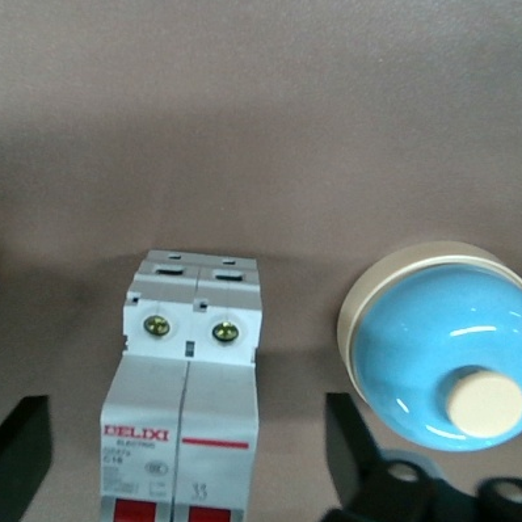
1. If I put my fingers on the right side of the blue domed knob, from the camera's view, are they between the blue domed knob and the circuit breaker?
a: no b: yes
a
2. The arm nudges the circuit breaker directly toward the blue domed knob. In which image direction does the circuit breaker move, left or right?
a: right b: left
a
